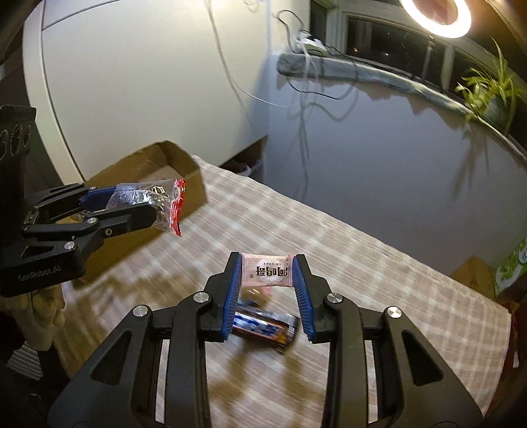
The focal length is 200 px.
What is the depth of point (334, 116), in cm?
56.4
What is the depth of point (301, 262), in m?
0.109
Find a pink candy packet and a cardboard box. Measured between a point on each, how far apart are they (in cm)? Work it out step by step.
Pink candy packet: at (260, 271), depth ≈ 12.6 cm
Cardboard box: at (161, 161), depth ≈ 37.3 cm
Offset in the image plane ≈ 25.2 cm
Depth offset = 37.3 - 12.6 = 24.7 cm
Total distance = √(offset in the image plane² + depth offset²) = √(25.2² + 24.7²) = 35.3 cm
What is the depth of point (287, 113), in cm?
66.0
